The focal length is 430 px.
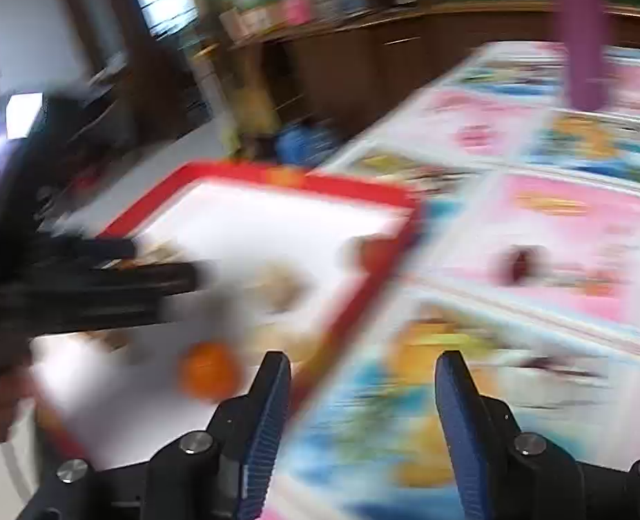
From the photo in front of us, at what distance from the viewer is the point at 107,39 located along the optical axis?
376.1cm

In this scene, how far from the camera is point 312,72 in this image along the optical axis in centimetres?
166.4

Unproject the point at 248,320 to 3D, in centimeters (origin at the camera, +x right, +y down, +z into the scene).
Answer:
(-4.6, 3.8, 26.7)

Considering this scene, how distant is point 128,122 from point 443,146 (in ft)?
12.779

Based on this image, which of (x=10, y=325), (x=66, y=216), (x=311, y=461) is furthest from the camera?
(x=66, y=216)

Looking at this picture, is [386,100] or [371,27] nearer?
[371,27]

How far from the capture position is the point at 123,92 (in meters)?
3.601

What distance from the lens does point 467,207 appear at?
1.012ft

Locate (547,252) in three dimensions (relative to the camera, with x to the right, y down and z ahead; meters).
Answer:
(0.145, -0.005, 0.246)

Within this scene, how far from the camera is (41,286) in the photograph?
0.147 meters

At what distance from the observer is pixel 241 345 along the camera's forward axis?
253 mm

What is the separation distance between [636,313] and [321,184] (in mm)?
247

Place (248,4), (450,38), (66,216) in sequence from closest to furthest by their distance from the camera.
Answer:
(450,38), (248,4), (66,216)

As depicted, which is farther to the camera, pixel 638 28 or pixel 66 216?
pixel 66 216

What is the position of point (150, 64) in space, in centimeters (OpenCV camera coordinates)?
(-154.0, -171.7, 329.3)

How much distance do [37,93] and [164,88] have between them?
3858 mm

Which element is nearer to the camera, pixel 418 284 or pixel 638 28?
pixel 418 284

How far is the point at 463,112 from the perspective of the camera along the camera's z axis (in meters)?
0.433

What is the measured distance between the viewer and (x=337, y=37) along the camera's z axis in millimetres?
1448

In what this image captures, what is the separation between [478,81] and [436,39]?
1.046 m

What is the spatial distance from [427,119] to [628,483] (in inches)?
16.81

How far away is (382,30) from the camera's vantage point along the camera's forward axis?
1349mm

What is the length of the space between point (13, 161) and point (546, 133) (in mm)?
417
